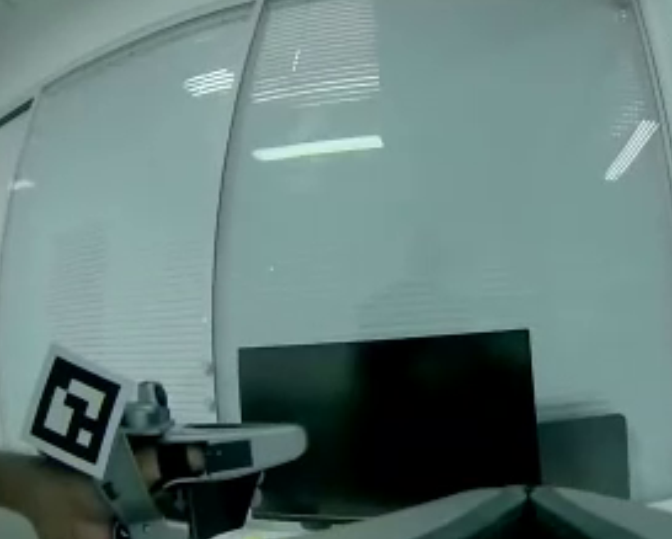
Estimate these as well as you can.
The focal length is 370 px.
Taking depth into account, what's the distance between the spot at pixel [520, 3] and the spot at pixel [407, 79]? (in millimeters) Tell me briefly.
Best guess: 453 mm.
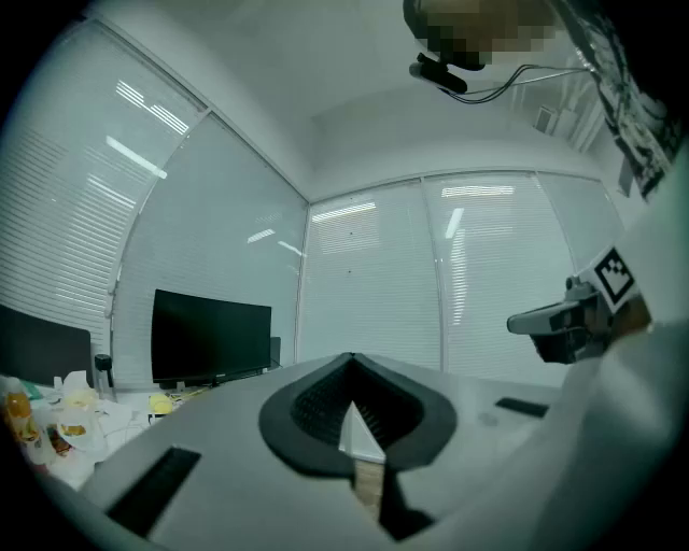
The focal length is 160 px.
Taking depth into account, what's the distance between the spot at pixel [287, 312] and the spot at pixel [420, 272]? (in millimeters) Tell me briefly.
Best guess: 951 mm.
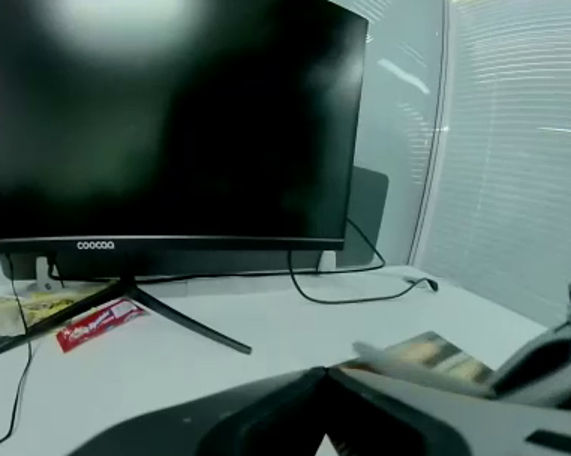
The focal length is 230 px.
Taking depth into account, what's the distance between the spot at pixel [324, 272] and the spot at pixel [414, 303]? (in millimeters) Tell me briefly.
Best guess: 210 mm.
